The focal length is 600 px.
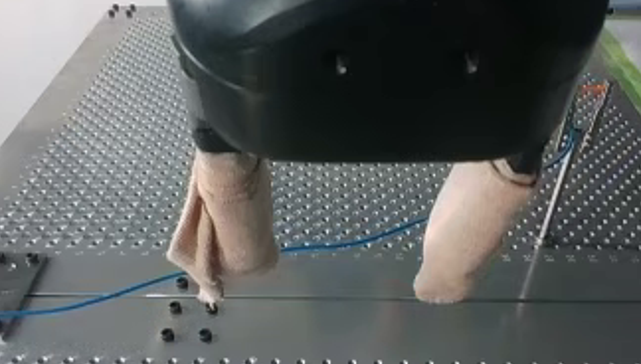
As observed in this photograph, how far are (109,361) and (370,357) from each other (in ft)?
0.67

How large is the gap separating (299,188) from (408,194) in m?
0.12

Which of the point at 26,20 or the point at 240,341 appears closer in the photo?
the point at 240,341

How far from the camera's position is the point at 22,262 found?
54.3cm

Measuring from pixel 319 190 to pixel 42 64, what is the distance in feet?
4.17

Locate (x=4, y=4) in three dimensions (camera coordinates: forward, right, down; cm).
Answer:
(153.4, -78.8, -44.1)

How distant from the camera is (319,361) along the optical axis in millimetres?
461

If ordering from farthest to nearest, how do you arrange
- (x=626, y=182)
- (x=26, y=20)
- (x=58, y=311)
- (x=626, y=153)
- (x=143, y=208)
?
(x=26, y=20)
(x=626, y=153)
(x=626, y=182)
(x=143, y=208)
(x=58, y=311)

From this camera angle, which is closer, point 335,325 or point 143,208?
point 335,325

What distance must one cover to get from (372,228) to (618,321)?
0.755 feet

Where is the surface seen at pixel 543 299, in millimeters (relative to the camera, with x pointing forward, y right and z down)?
(517, 193, 102)

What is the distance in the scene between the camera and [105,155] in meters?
0.70

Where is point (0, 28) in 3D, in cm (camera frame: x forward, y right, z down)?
(157.1, -81.8, -39.2)

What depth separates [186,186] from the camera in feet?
2.13

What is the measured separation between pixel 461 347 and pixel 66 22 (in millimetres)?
1432

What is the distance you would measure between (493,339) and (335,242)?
0.569 feet

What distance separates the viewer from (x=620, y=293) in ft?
1.72

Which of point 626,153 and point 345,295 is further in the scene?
point 626,153

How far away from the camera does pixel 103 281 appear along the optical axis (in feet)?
1.74

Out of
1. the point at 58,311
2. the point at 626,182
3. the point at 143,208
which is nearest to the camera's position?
the point at 58,311

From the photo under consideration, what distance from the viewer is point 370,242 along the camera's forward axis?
1.894 ft

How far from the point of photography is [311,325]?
0.49 metres

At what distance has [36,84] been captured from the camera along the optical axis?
1665mm
